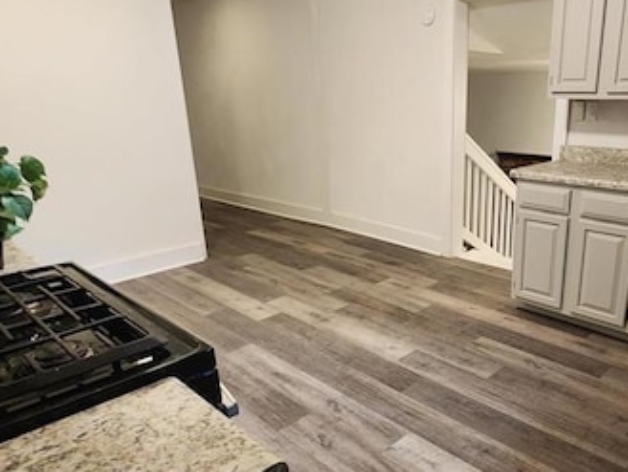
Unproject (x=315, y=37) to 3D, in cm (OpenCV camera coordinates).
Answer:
(10, -182, 496)

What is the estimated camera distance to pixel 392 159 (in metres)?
4.41

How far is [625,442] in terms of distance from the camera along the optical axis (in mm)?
1729

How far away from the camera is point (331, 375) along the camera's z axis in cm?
253

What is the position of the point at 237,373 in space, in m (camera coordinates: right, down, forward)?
(-0.35, 0.71, 2.66)

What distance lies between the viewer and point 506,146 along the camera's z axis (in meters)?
7.66

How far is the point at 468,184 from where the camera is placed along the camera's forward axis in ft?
13.4

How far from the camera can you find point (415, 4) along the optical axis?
156 inches

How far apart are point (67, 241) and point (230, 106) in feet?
9.84

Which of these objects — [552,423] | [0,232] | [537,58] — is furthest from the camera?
[537,58]

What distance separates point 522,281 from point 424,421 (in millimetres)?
1237

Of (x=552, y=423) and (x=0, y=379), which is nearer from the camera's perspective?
(x=0, y=379)

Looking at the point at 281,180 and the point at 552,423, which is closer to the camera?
the point at 552,423

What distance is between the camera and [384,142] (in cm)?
446

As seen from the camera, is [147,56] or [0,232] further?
[147,56]

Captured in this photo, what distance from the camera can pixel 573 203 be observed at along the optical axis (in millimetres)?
2533

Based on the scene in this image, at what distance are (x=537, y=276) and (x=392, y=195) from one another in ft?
6.24

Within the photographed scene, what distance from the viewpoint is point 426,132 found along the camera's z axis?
13.3ft

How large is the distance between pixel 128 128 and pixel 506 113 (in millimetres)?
5595

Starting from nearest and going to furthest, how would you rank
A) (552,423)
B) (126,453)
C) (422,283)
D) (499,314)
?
(126,453) < (552,423) < (499,314) < (422,283)

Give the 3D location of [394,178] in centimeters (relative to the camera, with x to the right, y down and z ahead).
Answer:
(75, -49, 442)

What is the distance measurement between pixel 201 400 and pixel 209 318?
266cm

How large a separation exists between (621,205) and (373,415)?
1.62 meters
